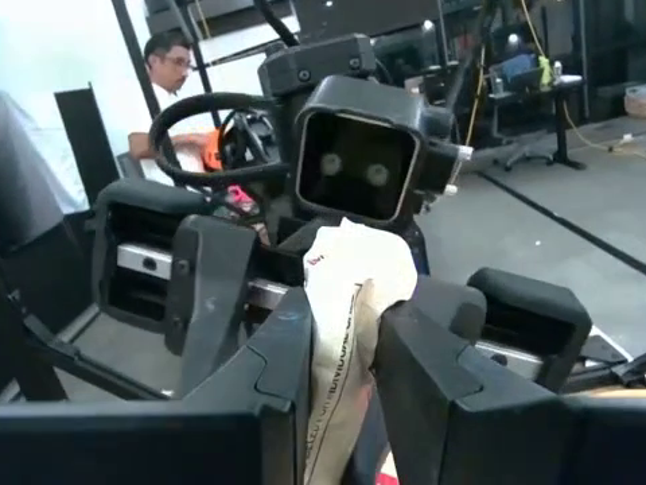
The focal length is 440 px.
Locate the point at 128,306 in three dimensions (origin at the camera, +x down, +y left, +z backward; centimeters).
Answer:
(2.8, 8.4, -18.7)

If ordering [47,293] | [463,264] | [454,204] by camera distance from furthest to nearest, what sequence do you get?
[454,204]
[47,293]
[463,264]

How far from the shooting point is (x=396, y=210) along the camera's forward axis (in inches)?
6.82

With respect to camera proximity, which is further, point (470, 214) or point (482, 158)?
point (482, 158)

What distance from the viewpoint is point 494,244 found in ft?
10.064

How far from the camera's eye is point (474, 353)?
0.074 m

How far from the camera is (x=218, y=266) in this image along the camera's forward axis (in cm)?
14.9

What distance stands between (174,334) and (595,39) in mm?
5530

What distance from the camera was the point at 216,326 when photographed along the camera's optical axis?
0.443ft

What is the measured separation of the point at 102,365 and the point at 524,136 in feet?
15.826

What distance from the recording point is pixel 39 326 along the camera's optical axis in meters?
0.539

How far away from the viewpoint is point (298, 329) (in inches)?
3.20

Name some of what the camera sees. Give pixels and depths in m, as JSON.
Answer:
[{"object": "pale candy wrapper", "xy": [338, 336], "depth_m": 0.088}]

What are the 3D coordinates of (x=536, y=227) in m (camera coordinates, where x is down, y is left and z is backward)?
(-0.111, -1.525, -3.175)

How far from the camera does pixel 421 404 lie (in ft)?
0.239

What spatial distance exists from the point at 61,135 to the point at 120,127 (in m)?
0.703

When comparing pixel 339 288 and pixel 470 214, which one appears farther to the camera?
pixel 470 214

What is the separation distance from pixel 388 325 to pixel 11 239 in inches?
142.82
